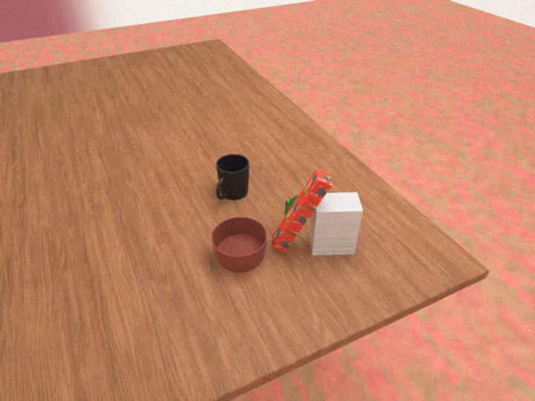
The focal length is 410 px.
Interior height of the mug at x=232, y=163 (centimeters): 9
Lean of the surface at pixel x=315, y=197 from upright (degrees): 0
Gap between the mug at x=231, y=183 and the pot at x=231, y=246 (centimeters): 11
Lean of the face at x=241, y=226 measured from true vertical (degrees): 5
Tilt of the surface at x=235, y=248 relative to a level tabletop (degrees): 0
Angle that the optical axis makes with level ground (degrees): 40
